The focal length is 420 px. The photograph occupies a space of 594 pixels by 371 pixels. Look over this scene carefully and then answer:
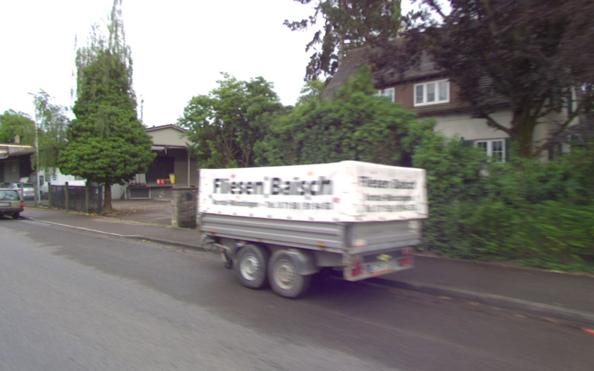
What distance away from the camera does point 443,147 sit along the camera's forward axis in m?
8.22

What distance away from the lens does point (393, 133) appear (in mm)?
8960

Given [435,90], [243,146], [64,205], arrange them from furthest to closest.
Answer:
[64,205] > [435,90] > [243,146]

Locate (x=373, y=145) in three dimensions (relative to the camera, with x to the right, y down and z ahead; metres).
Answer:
(1.70, -0.86, 9.16)

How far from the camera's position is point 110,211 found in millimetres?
21473

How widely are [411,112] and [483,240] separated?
9.79 ft

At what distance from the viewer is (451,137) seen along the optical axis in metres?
8.15

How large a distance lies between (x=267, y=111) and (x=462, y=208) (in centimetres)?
656

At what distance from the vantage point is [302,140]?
34.4 feet

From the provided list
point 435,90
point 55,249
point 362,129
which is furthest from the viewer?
point 435,90

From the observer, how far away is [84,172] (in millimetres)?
19507

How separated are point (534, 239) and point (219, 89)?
11.3 meters

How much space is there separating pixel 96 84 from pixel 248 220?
17.7 metres

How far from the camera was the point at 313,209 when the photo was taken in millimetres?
5287

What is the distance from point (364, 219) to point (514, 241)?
377 centimetres

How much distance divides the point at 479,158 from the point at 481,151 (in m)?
0.20

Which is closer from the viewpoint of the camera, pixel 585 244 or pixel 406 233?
pixel 406 233

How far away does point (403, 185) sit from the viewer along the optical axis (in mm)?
5604

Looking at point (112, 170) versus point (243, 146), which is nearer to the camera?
point (243, 146)

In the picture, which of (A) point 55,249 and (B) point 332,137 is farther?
(A) point 55,249

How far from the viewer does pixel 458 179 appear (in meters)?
7.90

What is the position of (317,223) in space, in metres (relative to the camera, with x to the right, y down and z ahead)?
(0.26, 0.46, 5.26)

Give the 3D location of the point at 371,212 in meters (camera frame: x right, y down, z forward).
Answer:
(0.90, 0.31, 5.04)
